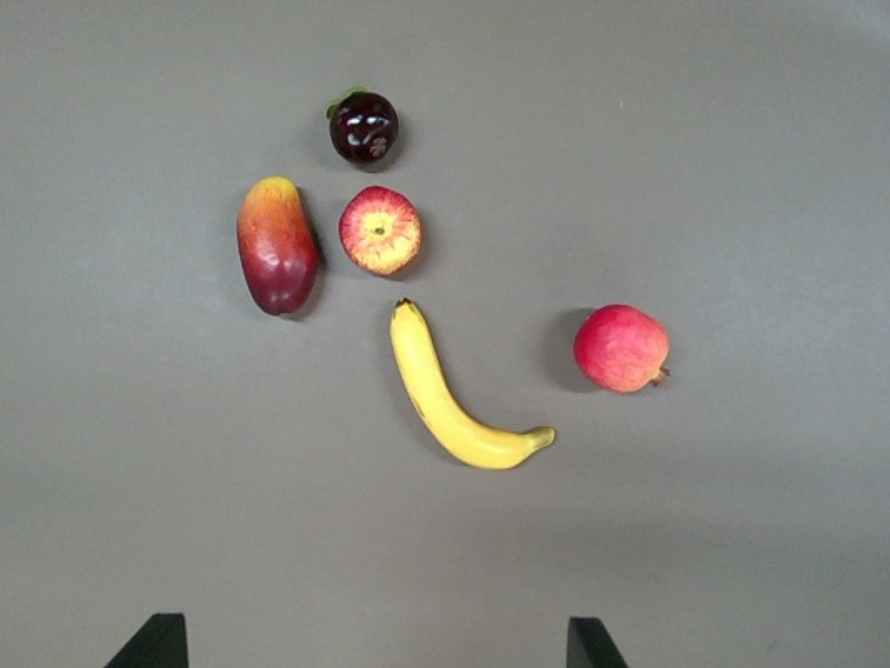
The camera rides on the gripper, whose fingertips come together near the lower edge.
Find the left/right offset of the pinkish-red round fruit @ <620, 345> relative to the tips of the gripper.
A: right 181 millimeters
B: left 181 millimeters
A

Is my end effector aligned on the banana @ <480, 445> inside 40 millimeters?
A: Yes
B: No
B

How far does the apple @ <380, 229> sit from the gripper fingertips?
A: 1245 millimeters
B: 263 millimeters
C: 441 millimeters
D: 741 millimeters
C

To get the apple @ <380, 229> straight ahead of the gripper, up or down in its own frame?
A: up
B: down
A

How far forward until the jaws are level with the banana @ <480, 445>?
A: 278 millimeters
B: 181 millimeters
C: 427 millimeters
C

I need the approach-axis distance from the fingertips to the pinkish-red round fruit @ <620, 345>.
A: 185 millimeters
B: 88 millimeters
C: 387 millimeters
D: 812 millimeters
C

